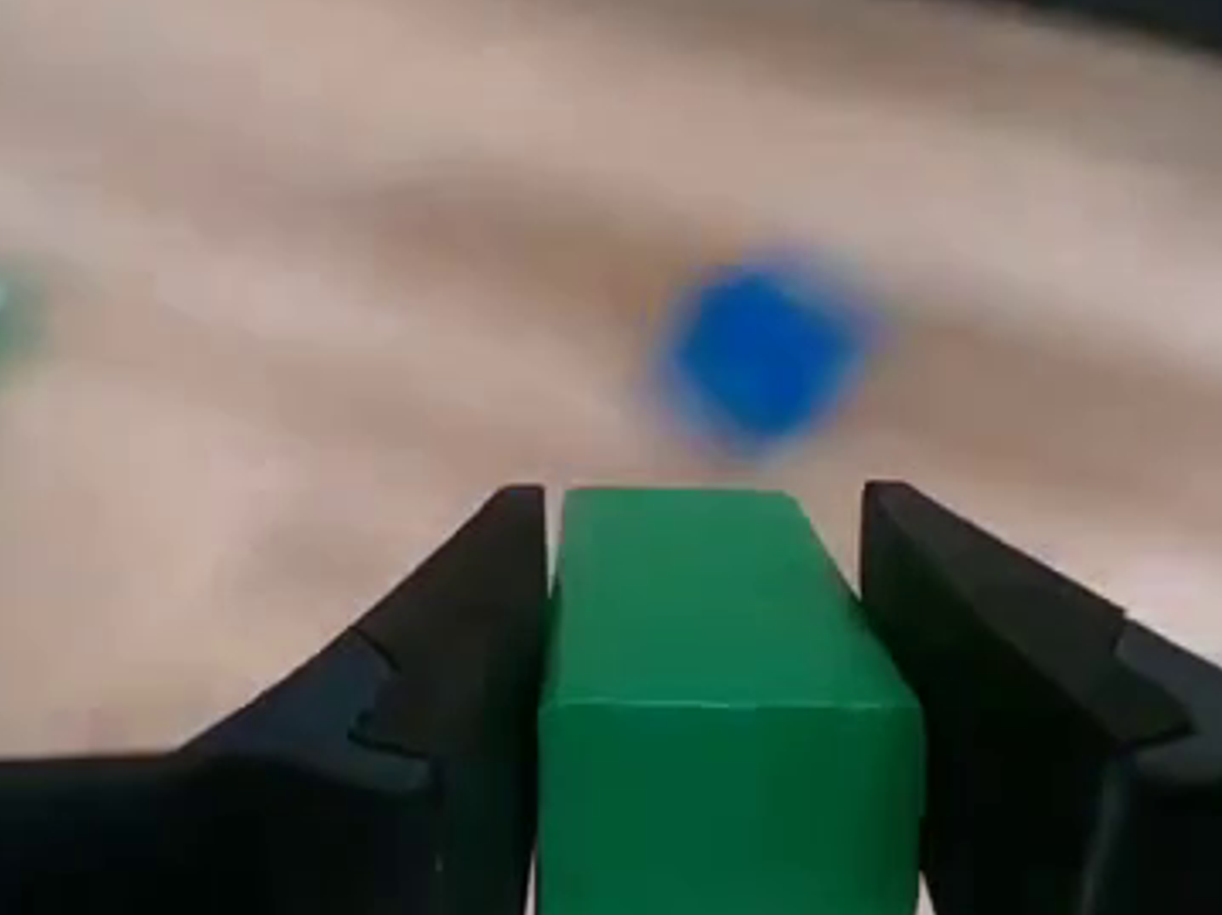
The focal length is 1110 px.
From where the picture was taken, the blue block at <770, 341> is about two hundred twenty-seven millimetres away.
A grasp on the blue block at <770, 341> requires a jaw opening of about thirty-seven millimetres.
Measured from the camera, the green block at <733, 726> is seventy-five millimetres away.
